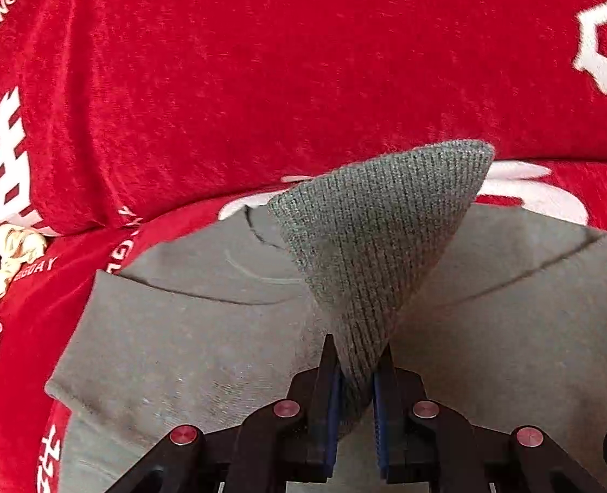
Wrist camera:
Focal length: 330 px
Input: What distance separates the red sofa at (327, 49) from the camera?
Output: 7.8 inches.
Input: Tell me the distance from the camera to the ribbed cuff at (382, 234).
Output: 3.7 inches.
Input: Not the pixel distance, the real one: how far is the red sofa at (327, 49) from pixel (522, 286)?
Output: 7.8 inches.
